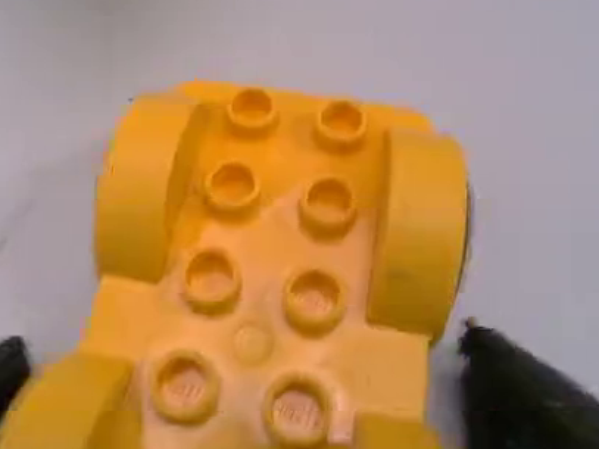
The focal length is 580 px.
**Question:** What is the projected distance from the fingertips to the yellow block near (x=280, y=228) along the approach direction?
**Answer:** The yellow block near (x=280, y=228) lies ahead of the gripper tips, along the gripper axis, by 7 mm.

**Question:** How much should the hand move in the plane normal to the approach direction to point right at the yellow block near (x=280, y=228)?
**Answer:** The in-plane displacement from the gripper axis to the yellow block near (x=280, y=228) amounts to 5 mm right and 22 mm up.

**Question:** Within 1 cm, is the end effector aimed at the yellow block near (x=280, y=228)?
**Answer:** No

